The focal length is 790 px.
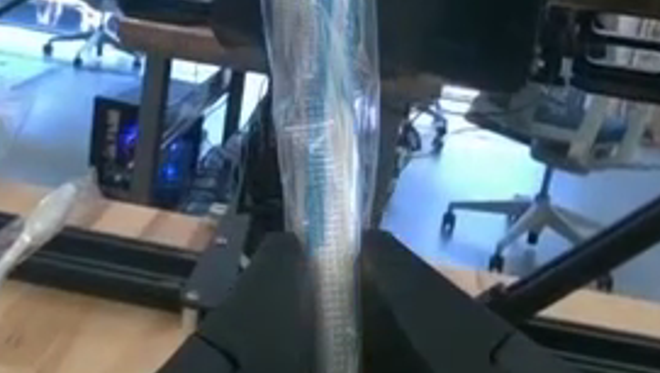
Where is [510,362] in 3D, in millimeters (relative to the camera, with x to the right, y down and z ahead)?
(15, 15, 72)

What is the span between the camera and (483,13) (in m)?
0.214

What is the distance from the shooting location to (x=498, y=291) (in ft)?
1.955

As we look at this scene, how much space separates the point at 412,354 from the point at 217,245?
0.578m

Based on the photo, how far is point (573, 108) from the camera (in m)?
2.981

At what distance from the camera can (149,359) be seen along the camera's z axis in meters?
0.533

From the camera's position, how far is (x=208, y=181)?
2505 mm

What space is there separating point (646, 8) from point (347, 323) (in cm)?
16.0

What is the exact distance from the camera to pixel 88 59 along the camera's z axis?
444.5 centimetres

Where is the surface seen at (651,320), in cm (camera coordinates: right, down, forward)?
(27.3, 11.3, 71.4)

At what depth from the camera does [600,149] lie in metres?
3.064

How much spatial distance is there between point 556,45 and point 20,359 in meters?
0.410

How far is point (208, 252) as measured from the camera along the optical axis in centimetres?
63.4

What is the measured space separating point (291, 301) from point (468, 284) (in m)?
0.654

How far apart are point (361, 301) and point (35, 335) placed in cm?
49.8

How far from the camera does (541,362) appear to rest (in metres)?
0.072

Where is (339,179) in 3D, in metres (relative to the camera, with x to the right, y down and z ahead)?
(0.001, -0.001, 0.104)
